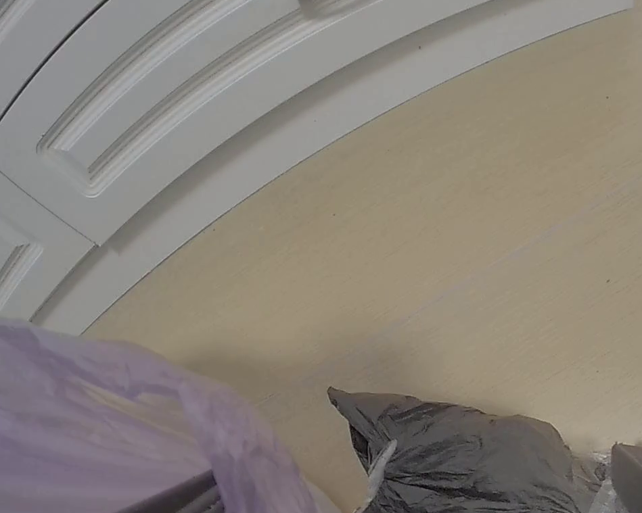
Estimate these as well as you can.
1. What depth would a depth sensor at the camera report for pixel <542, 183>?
250 millimeters.
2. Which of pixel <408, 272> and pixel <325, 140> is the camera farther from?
Pixel <325, 140>.
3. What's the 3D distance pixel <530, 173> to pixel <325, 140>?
244 millimeters.
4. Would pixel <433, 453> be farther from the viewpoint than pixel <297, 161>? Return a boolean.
False
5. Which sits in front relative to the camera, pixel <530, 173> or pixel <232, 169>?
Pixel <530, 173>.
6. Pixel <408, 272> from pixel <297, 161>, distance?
224 millimeters.
